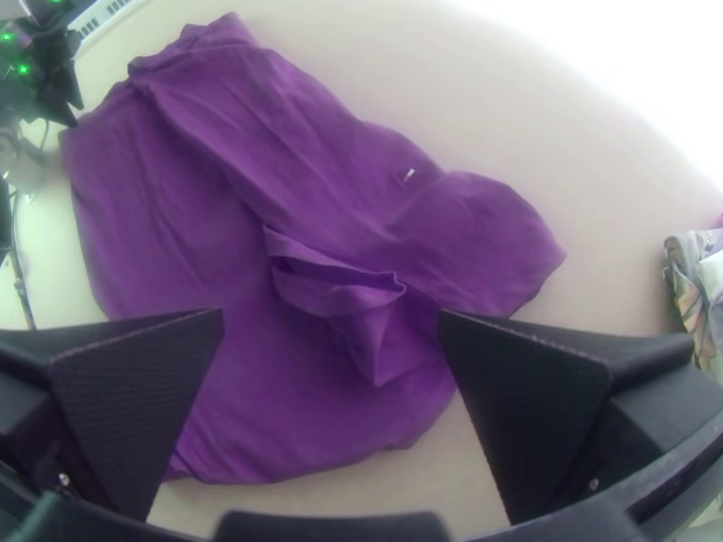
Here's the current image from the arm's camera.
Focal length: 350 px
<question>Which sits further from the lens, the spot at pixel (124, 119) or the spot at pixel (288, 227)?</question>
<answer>the spot at pixel (124, 119)</answer>
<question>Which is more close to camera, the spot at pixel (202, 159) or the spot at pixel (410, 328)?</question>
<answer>the spot at pixel (410, 328)</answer>
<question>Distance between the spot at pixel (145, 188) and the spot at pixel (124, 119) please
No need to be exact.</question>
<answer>0.14 m</answer>
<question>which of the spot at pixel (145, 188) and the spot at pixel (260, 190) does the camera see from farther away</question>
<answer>the spot at pixel (145, 188)</answer>
